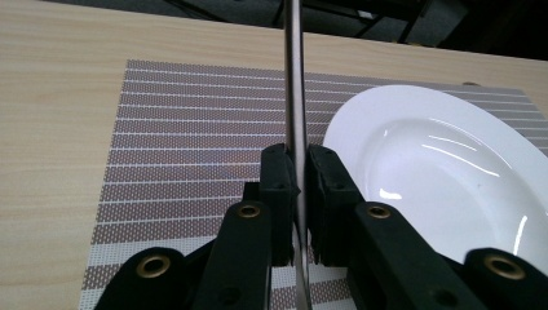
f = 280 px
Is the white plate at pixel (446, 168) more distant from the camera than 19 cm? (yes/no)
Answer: Yes.
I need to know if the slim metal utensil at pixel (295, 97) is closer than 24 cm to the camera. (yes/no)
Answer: Yes.
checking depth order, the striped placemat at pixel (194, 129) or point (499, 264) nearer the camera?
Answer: Point (499, 264).
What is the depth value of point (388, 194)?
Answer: 20.8 cm.
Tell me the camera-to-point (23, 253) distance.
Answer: 14.4 cm.
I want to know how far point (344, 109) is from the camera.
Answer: 20.5 cm.
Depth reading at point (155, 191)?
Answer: 17.7 cm.
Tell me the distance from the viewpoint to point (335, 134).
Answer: 19.1 cm.
